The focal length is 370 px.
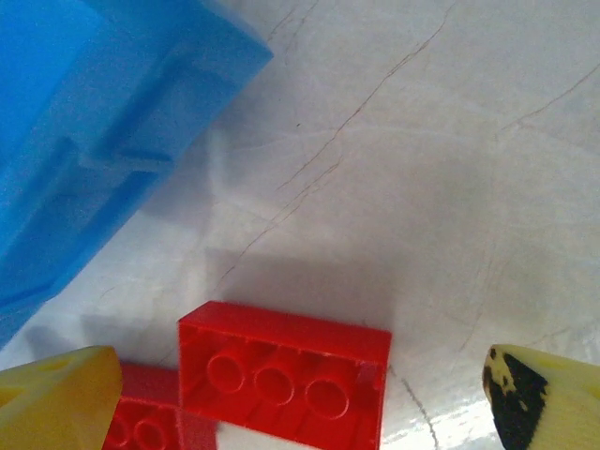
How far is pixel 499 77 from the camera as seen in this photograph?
96mm

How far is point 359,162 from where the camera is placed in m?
0.11

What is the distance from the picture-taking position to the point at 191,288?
0.14 meters

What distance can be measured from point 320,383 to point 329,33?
0.10 metres

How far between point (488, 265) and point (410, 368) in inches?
1.60

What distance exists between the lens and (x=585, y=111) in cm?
9.1

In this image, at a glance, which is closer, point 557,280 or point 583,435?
point 583,435

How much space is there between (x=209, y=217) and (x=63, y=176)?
0.185 ft

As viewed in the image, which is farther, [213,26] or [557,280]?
[557,280]

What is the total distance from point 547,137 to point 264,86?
0.08 metres

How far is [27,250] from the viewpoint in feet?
0.31

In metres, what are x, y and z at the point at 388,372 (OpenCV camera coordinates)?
(0.030, 0.047, 0.119)

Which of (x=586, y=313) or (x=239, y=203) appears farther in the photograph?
(x=239, y=203)

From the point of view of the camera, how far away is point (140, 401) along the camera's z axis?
126 mm

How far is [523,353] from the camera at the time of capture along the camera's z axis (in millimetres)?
82

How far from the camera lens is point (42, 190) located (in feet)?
0.26

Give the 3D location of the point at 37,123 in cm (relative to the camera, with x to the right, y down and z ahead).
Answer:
(-4.7, -1.9, 6.6)
